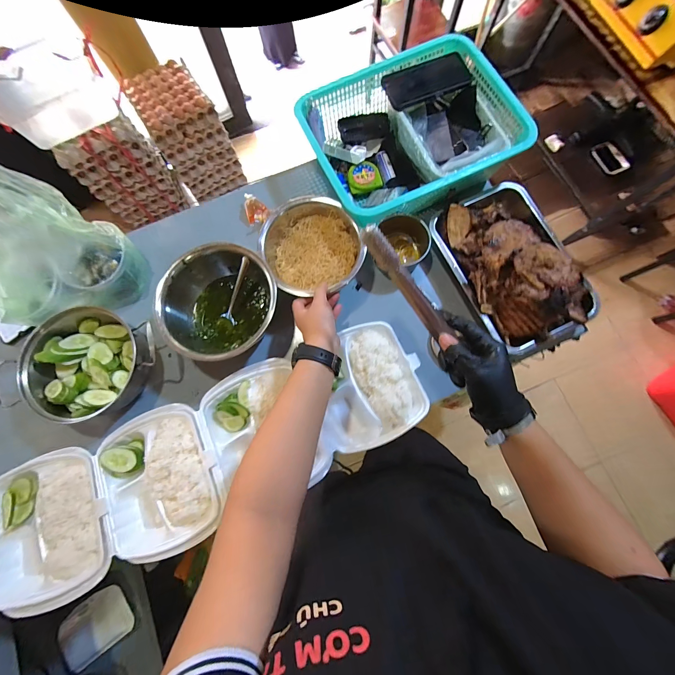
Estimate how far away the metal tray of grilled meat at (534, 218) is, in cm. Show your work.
Endpoints: (465, 200), (561, 344)
Physical span ≈ 32.2 cm
Span in the image = √((561 − 465)² + (344 − 200)²) = 173 px
Focal length ≈ 290 px
Distance = focal length × physical span ÷ span in the image = 290 × 32.2 ÷ 173 = 54.0 cm
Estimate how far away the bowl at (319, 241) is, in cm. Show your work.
Endpoints: (260, 248), (366, 249)
Physical span ≈ 20.3 cm
Span in the image = √((366 − 260)² + (249 − 248)²) = 106 px
Distance = focal length × physical span ÷ span in the image = 290 × 20.3 ÷ 106 = 55.5 cm
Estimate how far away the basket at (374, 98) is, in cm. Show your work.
Endpoints: (325, 177), (514, 93)
Physical span ≈ 42.1 cm
Span in the image = √((514 − 325)² + (177 − 93)²) = 207 px
Distance = focal length × physical span ÷ span in the image = 290 × 42.1 ÷ 207 = 59.0 cm
